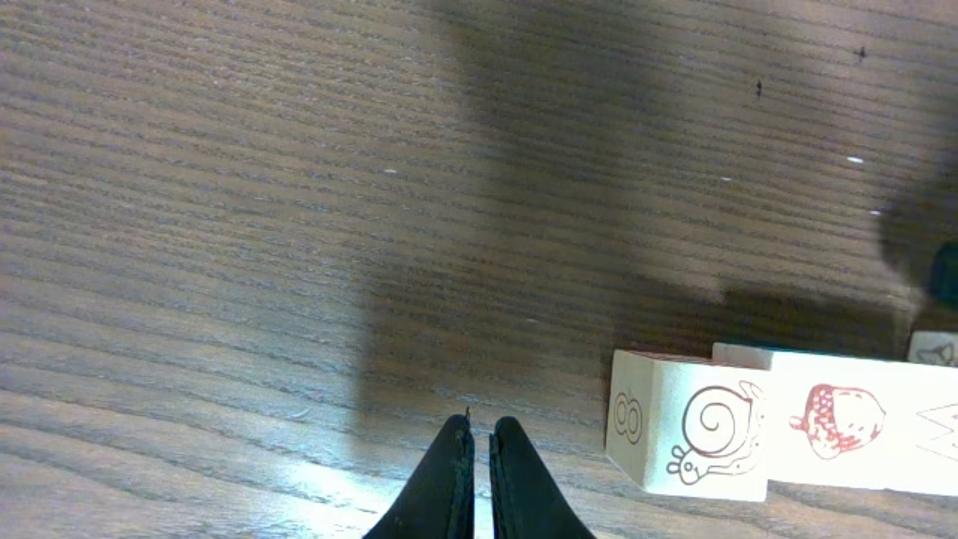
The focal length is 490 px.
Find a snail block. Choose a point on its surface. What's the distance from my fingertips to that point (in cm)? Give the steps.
Where the fingertips would meet: pixel (478, 442), depth ≈ 9.5 cm
Snail block: pixel (686, 436), depth ≈ 11.2 cm
Ahead = object depth − fingertip depth = 11.2 − 9.5 = 1.7 cm
Right of the fingertips ≈ 4.8 cm
Down from the fingertips ≈ 0.5 cm
Distance = √(ahead² + right² + down²) = √(1.7² + 4.8² + 0.5²) = 5.1 cm
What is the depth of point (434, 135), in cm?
14.1
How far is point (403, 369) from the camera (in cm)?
13.5
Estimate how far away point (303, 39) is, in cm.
13.8
